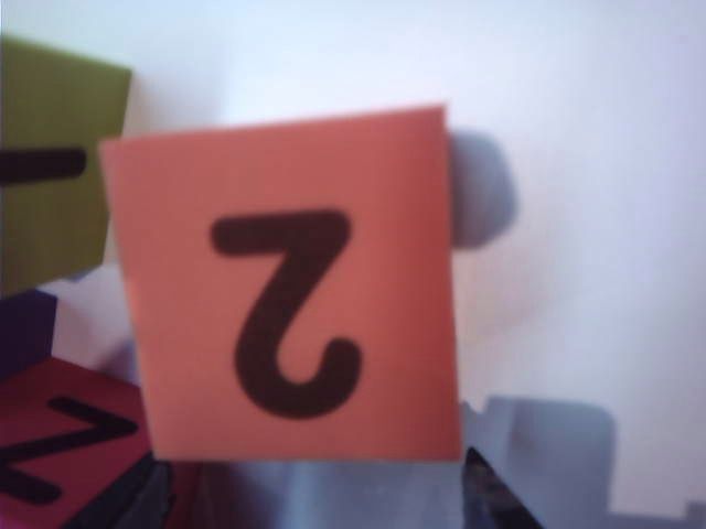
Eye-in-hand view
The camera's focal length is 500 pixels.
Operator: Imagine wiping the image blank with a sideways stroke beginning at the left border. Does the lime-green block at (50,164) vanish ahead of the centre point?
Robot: Yes
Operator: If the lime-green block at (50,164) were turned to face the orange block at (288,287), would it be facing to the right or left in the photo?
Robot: Right
